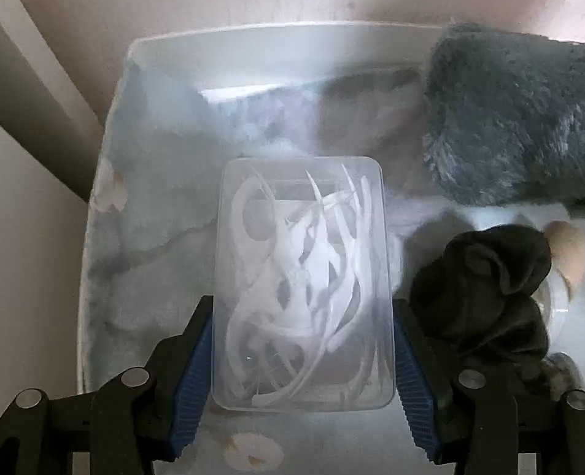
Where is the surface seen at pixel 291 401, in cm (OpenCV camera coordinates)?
(-0.1, 4.8, 10.3)

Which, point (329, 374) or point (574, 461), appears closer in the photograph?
point (574, 461)

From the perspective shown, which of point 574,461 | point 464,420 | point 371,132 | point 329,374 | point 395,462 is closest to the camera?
point 574,461

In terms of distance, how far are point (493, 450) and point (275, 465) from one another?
12.6 cm

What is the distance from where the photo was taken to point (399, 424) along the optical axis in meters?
0.160

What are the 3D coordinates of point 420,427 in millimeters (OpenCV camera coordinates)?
(29, 43, 75)

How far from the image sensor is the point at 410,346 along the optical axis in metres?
0.089

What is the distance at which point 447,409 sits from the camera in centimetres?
6.8

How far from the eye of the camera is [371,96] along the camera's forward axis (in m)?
0.221

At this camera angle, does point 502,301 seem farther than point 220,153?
No

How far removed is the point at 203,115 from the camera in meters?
0.208

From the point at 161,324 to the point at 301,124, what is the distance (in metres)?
0.134

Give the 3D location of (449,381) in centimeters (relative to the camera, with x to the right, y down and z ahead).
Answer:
(3.5, 3.2, 7.4)

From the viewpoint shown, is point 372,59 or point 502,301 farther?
point 372,59

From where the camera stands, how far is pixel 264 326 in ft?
0.356

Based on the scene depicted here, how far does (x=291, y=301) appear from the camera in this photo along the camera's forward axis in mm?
110

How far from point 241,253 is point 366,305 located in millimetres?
41

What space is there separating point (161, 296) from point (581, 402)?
0.162m

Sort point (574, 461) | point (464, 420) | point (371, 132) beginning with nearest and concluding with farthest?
point (574, 461)
point (464, 420)
point (371, 132)

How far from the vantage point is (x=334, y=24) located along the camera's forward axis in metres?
0.190

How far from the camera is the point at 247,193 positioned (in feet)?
0.401

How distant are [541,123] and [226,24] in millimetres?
169
